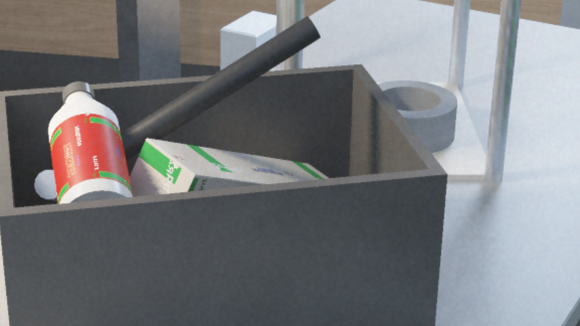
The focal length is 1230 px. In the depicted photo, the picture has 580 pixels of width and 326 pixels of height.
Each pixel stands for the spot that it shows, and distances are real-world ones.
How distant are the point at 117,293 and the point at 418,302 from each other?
0.274 metres

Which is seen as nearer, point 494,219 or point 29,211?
point 29,211

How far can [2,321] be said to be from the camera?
1.147 metres

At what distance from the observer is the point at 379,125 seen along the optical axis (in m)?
1.202

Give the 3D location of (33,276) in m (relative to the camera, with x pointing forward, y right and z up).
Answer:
(1.010, -0.212, -0.094)

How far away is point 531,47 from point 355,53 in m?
0.261

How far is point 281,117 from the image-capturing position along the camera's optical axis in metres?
1.278

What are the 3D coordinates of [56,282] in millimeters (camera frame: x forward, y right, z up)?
(1017, -194, -99)

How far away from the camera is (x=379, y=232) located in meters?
1.071

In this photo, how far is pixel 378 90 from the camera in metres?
1.225

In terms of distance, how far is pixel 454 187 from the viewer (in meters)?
1.410

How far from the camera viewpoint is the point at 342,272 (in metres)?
1.080

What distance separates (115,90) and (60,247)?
0.853ft

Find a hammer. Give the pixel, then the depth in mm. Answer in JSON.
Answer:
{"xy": [205, 94], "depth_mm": 1158}

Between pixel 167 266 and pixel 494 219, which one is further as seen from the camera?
pixel 494 219

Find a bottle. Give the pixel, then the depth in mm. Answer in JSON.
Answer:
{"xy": [86, 149], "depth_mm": 1059}

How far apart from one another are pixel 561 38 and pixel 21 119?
0.938m

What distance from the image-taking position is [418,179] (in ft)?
3.466
